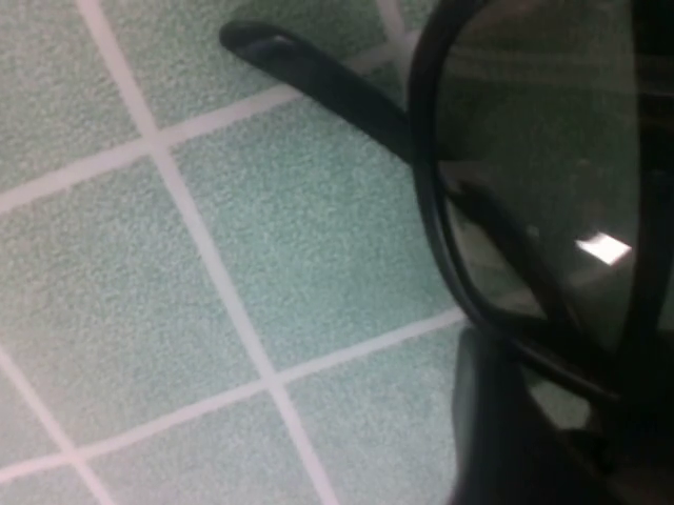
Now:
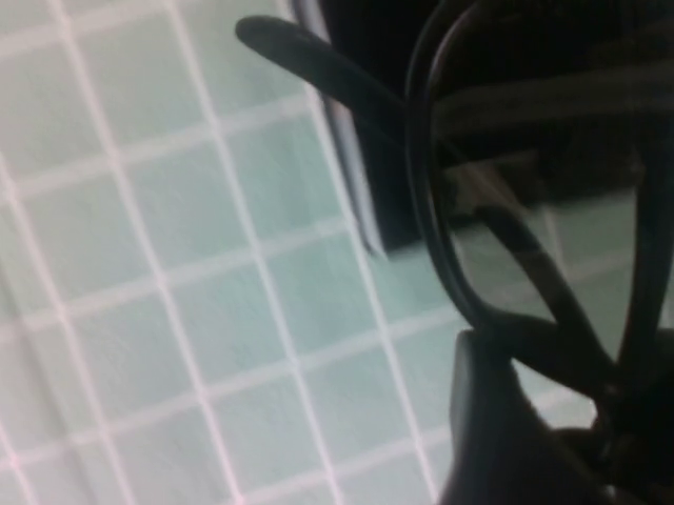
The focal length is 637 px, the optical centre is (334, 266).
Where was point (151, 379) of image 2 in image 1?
out of view
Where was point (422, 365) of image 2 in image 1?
[269, 225]
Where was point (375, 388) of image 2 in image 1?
[161, 285]
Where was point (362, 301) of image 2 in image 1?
[77, 66]
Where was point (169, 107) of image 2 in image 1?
out of view
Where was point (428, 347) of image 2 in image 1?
[277, 181]
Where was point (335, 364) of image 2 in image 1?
[46, 236]
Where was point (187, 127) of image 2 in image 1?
out of view
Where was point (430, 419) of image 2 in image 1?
[301, 340]
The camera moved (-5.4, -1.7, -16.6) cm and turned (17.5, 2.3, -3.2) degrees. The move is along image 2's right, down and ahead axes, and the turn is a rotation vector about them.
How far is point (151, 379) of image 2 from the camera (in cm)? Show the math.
Same point in image 1: out of view, so can't triangulate
Depth by eye: about 26.4 cm
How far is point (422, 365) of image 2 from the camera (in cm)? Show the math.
Same point in image 1: (269, 225)
Lens distortion: small
Corrected for the turn = (269, 225) rotated by (-17.5, -2.3, 3.2) degrees = (238, 418)
Parallax in x = 238 - 422 = -184 px
Pixels from centre = 238 - 334 = -96 px
Depth = (focal length * move right - pixels from centre * move ahead) / parallax = (637 * (-5.4) - (-96) * (-16.6)) / (-184) = (-3439.8 - 1593.6) / (-184) = -5033.4 / (-184) = 27.4 cm
